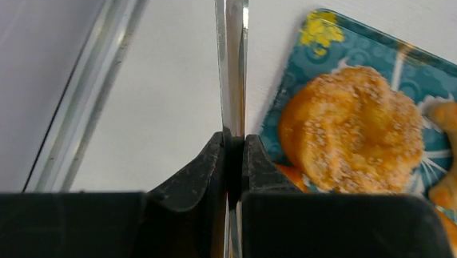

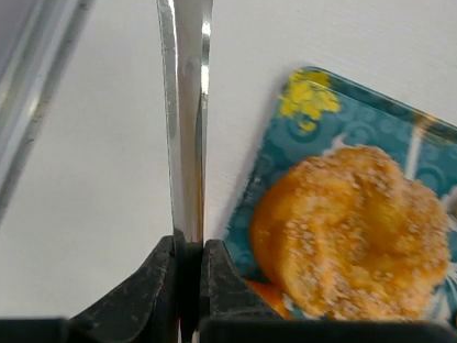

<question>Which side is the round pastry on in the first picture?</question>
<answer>right</answer>
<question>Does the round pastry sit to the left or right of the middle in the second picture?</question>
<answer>right</answer>
